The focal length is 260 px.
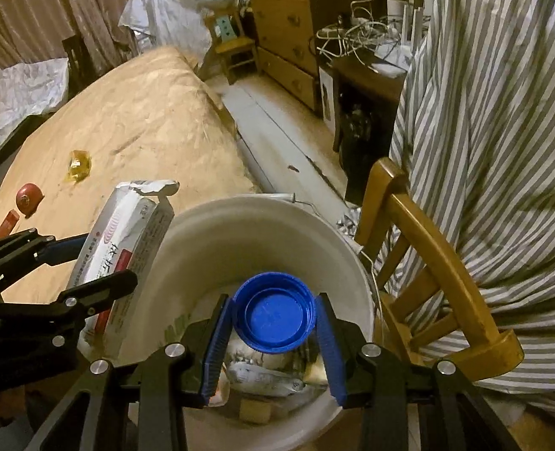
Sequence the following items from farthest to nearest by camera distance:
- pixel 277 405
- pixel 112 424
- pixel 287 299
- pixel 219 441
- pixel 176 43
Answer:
pixel 176 43 > pixel 277 405 > pixel 219 441 > pixel 287 299 > pixel 112 424

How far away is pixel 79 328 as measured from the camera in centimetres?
10.1

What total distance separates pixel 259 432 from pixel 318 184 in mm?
900

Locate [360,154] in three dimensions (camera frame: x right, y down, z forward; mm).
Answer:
(249, -215, 731)

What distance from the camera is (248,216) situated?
0.273 metres

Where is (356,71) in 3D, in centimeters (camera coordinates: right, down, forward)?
(24.8, -47.9, 67.9)

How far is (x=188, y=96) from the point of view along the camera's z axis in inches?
20.33

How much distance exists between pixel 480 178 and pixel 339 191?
0.598 meters

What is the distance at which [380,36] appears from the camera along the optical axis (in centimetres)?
69.3

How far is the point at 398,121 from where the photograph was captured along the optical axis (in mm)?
563

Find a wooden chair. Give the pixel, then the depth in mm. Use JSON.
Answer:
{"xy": [435, 251], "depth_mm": 224}

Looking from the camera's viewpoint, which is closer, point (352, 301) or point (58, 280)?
point (352, 301)

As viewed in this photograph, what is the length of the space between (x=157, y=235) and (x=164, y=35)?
6.535 ft

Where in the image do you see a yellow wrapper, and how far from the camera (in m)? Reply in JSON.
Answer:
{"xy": [79, 164], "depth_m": 0.419}

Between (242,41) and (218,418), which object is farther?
(242,41)

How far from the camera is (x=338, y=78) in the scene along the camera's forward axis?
78.3 centimetres

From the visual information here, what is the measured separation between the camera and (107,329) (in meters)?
0.138

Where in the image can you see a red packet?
(10, 220)

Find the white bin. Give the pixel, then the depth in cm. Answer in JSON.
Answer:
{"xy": [240, 217], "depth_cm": 27.4}

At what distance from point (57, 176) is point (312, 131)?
3.547 feet

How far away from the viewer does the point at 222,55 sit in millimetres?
1534

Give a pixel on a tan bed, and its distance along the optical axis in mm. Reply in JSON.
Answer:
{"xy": [138, 115], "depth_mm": 521}

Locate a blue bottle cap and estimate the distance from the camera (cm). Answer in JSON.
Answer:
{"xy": [274, 314], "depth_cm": 11.8}
